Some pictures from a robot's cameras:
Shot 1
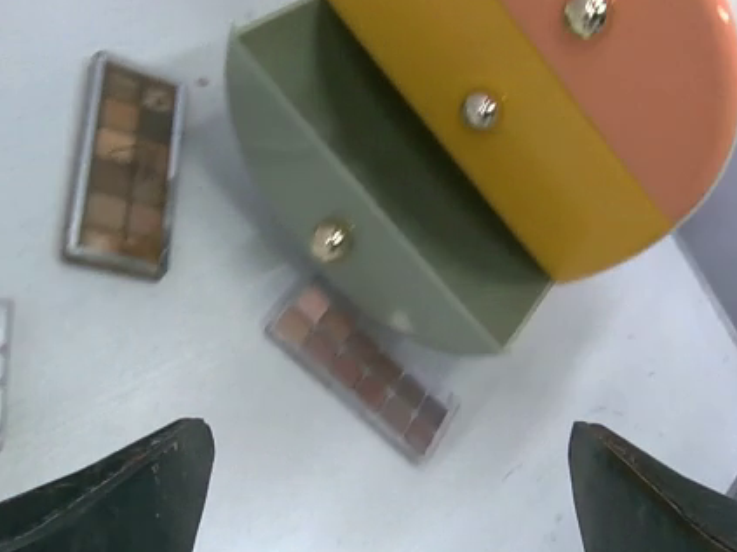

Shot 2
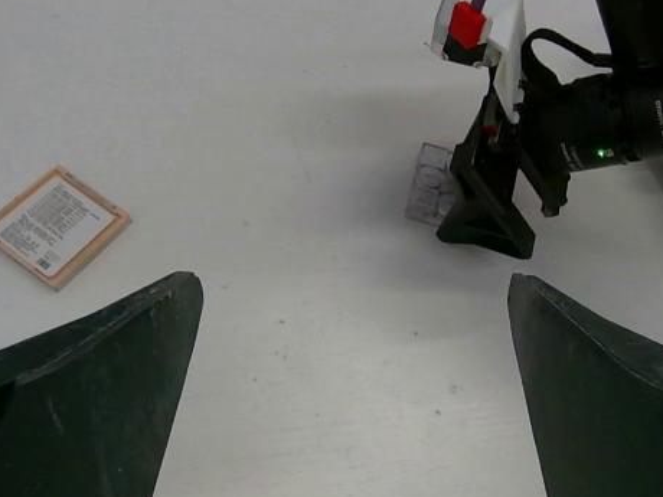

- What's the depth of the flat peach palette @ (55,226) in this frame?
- 15.3 inches
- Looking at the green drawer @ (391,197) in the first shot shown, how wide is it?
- 4.5 inches
